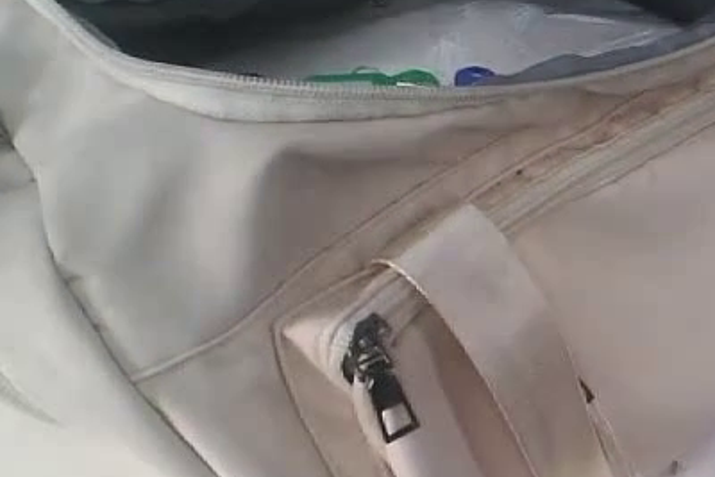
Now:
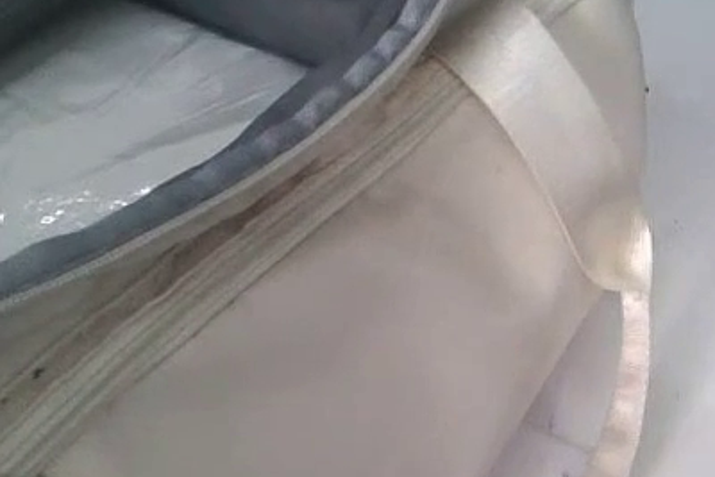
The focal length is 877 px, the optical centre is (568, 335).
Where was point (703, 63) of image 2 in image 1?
out of view
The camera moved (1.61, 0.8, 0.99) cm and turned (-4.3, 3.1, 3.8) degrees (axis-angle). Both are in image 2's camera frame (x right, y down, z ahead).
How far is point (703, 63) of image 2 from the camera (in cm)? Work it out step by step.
Same point in image 1: out of view, so can't triangulate
Depth by eye ≈ 49.8 cm
